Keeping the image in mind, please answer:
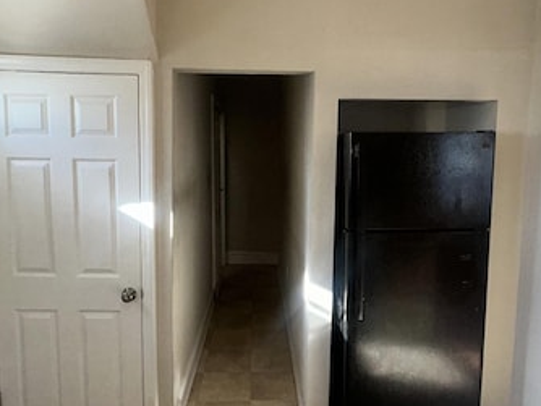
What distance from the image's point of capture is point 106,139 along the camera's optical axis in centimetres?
237

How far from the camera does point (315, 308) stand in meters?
2.55

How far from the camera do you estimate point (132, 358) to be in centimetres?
253

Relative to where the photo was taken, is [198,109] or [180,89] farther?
[198,109]

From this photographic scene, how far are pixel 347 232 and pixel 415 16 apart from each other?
1.16 metres

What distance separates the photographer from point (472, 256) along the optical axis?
2.35 metres

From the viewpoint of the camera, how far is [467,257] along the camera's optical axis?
7.71 ft

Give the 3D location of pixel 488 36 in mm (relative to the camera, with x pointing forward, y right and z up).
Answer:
(2382, 1123, 864)

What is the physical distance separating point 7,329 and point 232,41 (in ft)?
6.30

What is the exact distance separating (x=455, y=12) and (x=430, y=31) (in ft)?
0.54

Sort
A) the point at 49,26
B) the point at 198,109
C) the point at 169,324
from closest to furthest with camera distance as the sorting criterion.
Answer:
1. the point at 49,26
2. the point at 169,324
3. the point at 198,109

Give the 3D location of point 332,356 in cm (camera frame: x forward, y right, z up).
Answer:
(256, 34, -83)

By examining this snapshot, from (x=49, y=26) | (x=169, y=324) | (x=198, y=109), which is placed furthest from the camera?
(x=198, y=109)

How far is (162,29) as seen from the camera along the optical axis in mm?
2321

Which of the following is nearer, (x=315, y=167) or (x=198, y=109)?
(x=315, y=167)

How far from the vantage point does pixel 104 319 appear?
2.51 m

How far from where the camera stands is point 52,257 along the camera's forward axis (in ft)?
8.06

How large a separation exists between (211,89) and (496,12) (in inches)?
102

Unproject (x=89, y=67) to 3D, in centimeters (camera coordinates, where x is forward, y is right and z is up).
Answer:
(232, -90, 68)

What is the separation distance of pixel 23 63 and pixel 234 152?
13.0 ft

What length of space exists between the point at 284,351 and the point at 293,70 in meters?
2.22

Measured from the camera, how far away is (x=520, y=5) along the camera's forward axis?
2366 millimetres
